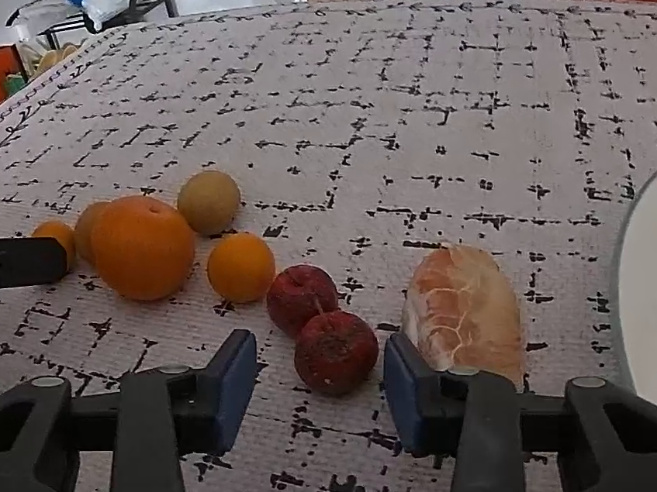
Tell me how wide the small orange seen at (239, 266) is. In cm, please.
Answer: 2.5 centimetres.
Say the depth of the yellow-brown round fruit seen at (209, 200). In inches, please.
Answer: 9.3 inches.
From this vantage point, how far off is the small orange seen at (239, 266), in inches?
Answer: 8.0 inches.
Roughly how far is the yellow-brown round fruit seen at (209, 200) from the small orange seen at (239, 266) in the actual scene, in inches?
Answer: 1.7 inches.
